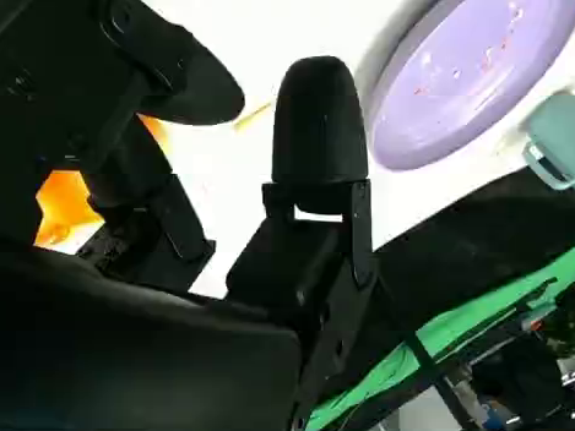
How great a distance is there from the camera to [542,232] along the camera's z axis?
0.924 m

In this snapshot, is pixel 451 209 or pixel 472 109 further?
pixel 451 209

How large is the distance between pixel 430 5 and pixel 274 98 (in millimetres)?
117

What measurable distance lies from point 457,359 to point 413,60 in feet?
3.949

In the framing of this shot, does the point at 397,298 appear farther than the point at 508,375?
No

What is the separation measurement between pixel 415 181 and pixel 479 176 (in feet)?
0.449

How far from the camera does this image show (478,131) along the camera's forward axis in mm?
435

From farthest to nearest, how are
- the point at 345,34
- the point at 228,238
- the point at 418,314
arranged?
the point at 418,314, the point at 228,238, the point at 345,34

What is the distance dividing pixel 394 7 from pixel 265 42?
3.43 inches

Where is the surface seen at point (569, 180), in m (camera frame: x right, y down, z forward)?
(0.313, -0.039, 0.516)

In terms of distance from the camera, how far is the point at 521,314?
135.7 centimetres

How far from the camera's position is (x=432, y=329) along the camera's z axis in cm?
88.6

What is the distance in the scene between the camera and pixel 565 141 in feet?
1.670

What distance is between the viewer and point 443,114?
16.06 inches

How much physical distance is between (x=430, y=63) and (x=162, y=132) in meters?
0.201

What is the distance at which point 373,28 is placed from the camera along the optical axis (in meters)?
0.293

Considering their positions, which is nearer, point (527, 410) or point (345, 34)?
point (345, 34)

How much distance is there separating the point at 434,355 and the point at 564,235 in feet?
1.174

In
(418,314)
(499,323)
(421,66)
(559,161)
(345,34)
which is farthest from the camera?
(499,323)

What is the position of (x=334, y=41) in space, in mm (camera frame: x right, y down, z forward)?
(28, -104, 286)

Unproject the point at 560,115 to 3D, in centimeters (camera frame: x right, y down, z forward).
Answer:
(30.2, -11.1, 51.4)

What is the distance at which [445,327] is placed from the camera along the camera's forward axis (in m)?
0.907

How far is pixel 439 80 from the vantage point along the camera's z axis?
1.221 feet
